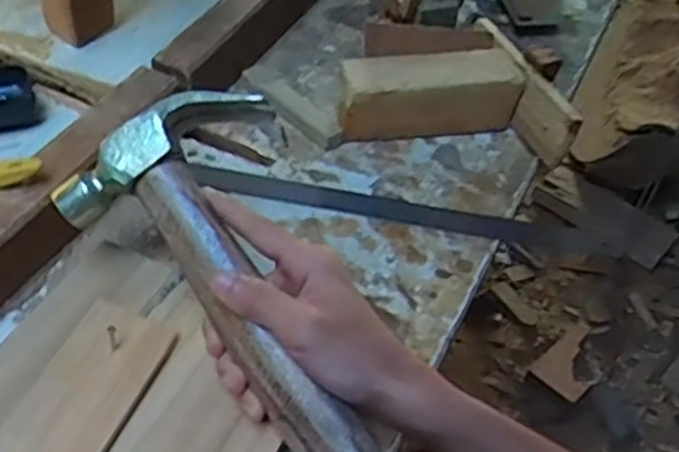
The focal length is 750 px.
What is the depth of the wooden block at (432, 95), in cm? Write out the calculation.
Endpoints: (340, 101), (525, 87)
Real size ≈ 13.7 cm
Apparent size = √((525 − 340)² + (101 − 87)²) = 186 px
Distance = focal length × real size / apparent size = 750 × 13.7 / 186 = 55.2 cm
